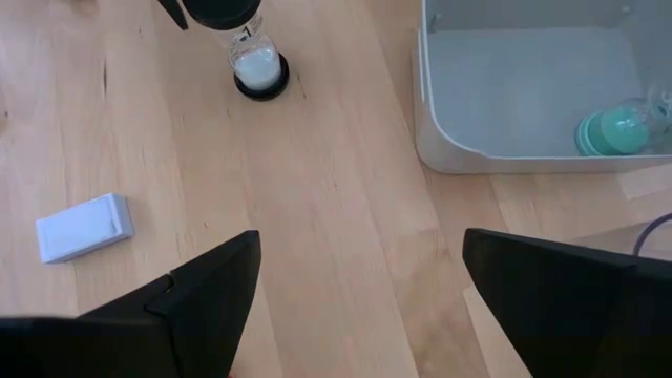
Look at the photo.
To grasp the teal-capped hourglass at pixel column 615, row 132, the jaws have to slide right.
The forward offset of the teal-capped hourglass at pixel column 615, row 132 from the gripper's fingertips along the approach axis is 13.9 cm.
